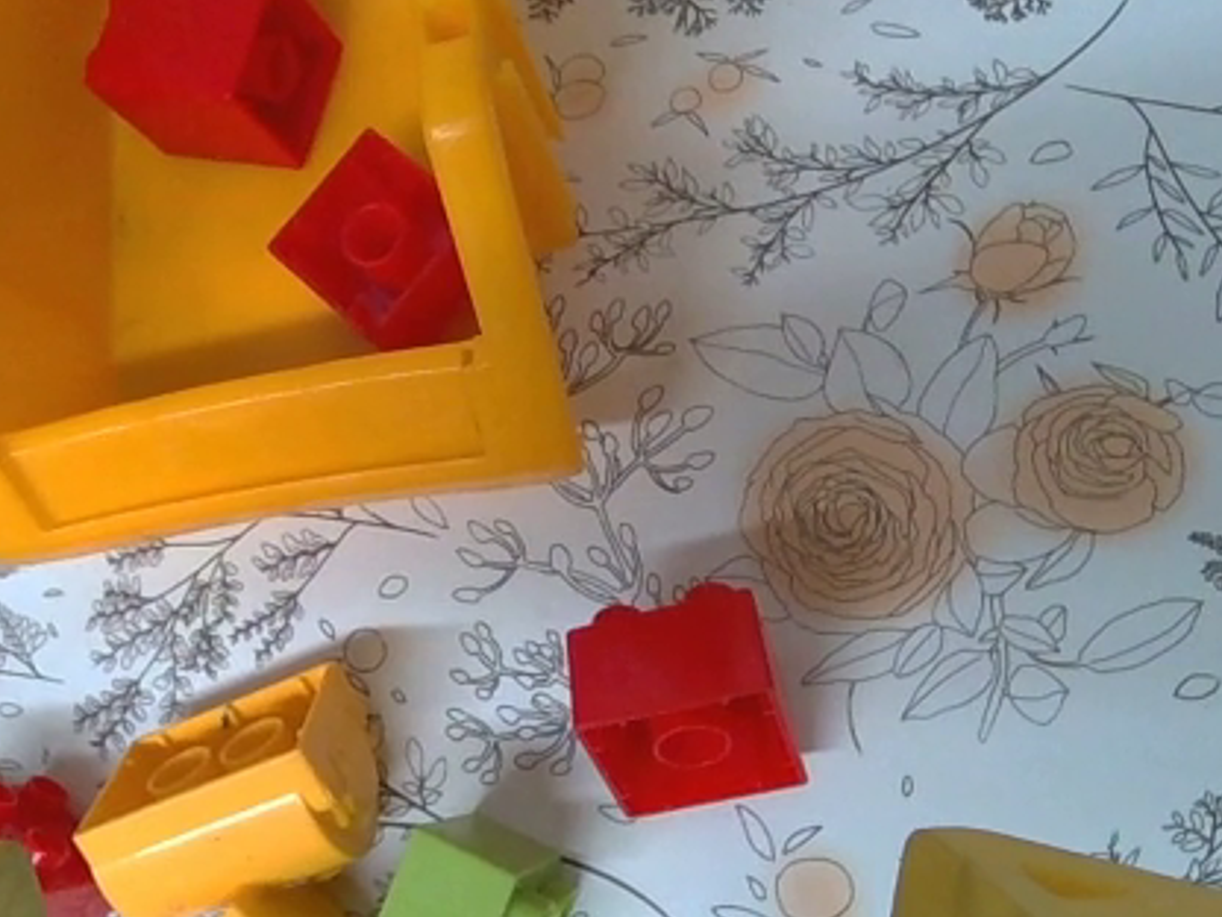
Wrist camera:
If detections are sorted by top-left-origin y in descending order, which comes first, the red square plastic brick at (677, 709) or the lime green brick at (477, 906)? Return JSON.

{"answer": "the lime green brick"}

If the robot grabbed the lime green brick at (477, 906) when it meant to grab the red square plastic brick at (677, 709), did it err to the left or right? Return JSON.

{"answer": "left"}

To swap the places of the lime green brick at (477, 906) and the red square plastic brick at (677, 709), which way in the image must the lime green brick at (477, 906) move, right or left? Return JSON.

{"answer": "right"}

